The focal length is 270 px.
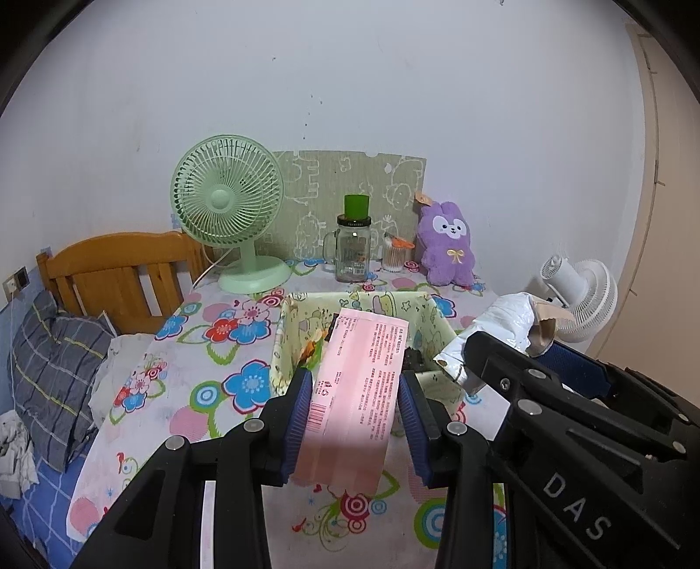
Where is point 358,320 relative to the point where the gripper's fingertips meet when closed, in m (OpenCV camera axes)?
(0.003, -0.027, 0.014)

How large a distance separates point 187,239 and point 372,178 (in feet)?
1.634

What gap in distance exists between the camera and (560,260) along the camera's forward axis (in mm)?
596

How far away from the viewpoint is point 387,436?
4.09 inches

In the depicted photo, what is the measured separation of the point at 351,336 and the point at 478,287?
56.1cm

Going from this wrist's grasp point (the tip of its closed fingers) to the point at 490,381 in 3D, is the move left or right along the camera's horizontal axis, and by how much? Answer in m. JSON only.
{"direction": "right", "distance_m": 0.054}

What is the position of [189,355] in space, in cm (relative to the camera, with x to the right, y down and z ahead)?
(-25.6, 7.7, 36.2)

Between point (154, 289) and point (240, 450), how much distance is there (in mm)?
841

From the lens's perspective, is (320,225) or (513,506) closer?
(513,506)

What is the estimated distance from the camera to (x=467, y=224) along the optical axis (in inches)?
24.32

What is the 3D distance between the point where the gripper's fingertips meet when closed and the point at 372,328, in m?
0.027

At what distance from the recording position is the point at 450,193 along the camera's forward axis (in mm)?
634

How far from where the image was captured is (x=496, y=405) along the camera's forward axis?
12.08 inches

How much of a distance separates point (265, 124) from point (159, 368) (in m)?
0.564

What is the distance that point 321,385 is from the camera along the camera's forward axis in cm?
11.7

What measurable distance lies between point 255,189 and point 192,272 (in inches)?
14.97

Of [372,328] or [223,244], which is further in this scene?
[223,244]

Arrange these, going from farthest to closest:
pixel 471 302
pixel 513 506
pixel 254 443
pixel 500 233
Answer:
pixel 500 233
pixel 471 302
pixel 254 443
pixel 513 506

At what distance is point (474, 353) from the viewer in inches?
4.36

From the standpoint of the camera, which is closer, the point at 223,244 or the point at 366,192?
the point at 223,244

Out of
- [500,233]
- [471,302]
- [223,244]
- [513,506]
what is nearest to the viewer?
[513,506]

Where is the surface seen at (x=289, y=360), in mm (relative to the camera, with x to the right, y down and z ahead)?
(-68, 59, 282)

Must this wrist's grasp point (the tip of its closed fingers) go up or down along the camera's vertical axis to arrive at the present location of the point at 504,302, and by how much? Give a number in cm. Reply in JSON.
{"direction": "up", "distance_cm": 3.7}

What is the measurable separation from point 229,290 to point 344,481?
0.525 metres

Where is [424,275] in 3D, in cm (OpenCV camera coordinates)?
(17.4, -7.5, 64.0)

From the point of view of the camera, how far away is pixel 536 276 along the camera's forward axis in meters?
0.783

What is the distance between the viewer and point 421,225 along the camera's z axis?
61.9cm
